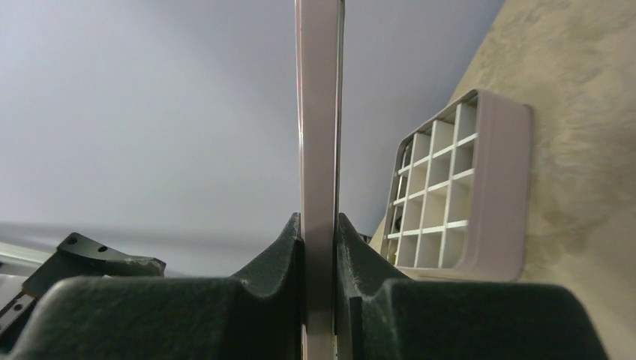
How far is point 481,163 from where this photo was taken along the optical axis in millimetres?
285

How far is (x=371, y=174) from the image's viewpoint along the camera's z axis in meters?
0.618

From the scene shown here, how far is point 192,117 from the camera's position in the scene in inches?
22.07

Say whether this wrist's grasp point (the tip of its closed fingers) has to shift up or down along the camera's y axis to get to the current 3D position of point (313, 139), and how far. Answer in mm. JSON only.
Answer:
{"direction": "up", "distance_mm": 29}

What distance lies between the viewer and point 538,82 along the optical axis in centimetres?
31.7

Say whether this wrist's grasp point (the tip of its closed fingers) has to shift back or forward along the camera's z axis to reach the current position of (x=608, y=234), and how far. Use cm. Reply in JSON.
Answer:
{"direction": "forward", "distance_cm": 6.6}

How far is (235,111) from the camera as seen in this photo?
553 mm

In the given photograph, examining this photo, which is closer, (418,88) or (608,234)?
(608,234)

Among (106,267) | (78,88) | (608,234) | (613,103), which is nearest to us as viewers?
(608,234)

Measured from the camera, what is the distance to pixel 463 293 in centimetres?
3.3

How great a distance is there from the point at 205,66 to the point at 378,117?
0.956 ft

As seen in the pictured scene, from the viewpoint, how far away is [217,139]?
58.4 cm

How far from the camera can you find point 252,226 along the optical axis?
70.3 cm

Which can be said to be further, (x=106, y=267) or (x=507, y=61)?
(x=507, y=61)

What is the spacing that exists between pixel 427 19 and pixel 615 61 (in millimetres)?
273

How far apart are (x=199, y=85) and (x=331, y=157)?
0.503m

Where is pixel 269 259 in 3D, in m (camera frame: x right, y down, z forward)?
(-0.015, 0.020, 0.090)

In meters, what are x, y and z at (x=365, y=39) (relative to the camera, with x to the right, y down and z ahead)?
(0.062, -0.217, 0.482)

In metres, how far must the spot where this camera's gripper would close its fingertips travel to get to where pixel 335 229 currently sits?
0.044

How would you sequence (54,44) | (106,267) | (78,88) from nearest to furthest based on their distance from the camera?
(106,267), (54,44), (78,88)

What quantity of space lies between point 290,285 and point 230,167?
0.576m

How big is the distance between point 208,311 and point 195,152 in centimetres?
61.5

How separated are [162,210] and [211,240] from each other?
12.1 centimetres

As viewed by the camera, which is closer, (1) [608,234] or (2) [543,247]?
(1) [608,234]

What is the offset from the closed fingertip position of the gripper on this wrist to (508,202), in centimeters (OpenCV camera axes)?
(16.3, 0.0, 13.5)

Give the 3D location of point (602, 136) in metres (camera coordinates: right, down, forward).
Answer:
(0.206, -0.037, 0.238)

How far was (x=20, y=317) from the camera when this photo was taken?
277mm
